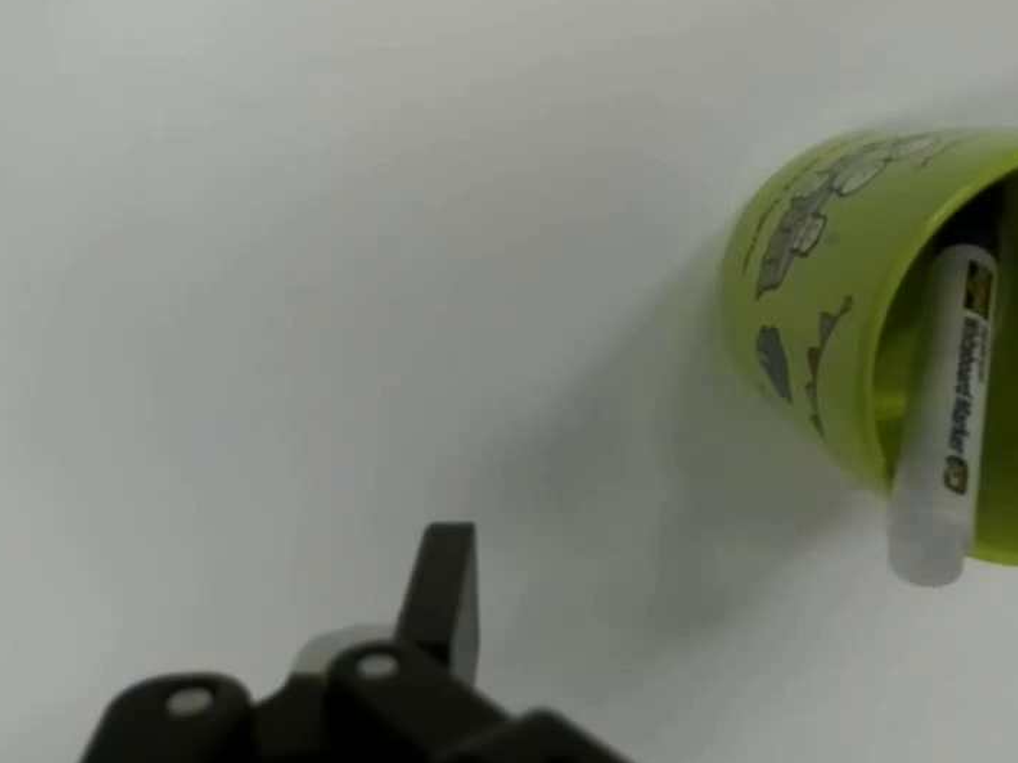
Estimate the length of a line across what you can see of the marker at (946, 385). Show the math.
Real size: about 1.4 cm
Opposite edges: (915, 381), (986, 390)
Size in pixels = sqrt((986 - 915)^2 + (390 - 381)^2) = 72 px
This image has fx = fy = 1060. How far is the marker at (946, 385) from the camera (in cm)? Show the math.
Depth = focal length * real size / size in pixels = 1060 * 1.4 / 72 = 20.6 cm
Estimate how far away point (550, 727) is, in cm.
9.8
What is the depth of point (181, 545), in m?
0.294
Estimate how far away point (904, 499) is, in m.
0.198
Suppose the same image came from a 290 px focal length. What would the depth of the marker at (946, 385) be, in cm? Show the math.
Depth = focal length * real size / size in pixels = 290 * 1.4 / 72 = 5.6 cm
